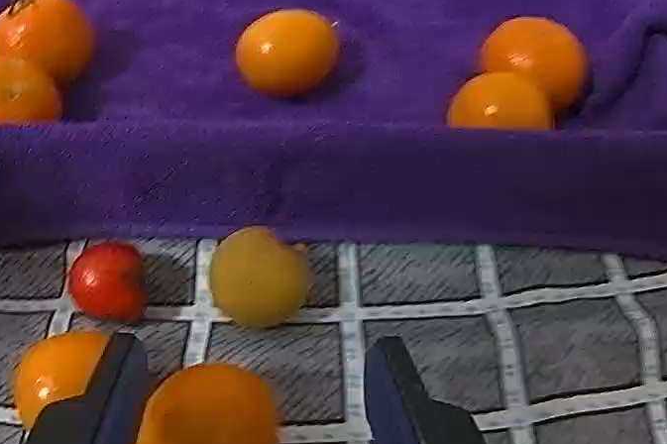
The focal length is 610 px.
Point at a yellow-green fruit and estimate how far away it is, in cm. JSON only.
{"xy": [260, 278], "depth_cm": 15.9}
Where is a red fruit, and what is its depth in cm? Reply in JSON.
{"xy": [108, 281], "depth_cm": 16.3}
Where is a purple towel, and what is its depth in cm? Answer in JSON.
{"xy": [245, 177], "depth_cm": 17.4}
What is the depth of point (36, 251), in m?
0.192
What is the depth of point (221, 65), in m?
0.247
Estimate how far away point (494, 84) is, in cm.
18.4
